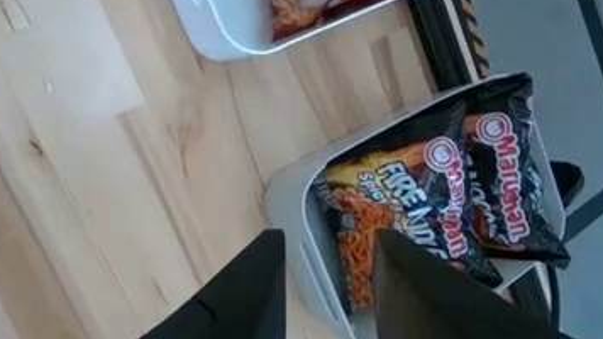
Q1. Am I, at my fingertips, closer than 9 centimeters to the grey bin at (x=307, y=234)? Answer yes or no.
A1. No

